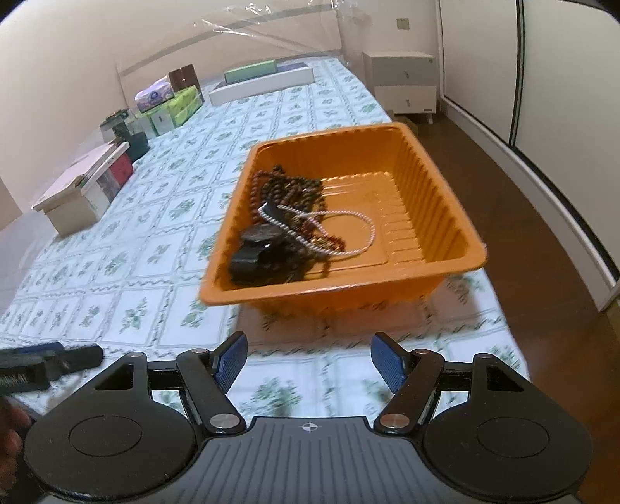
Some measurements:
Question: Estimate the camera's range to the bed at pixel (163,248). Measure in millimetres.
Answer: 362 mm

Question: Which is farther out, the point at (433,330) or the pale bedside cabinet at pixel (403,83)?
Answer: the pale bedside cabinet at pixel (403,83)

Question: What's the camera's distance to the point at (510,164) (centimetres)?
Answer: 108.5 cm

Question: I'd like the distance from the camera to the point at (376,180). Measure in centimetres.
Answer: 37.2 cm

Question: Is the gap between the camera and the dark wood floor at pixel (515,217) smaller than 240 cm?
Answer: yes

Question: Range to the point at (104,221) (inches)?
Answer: 18.6 in

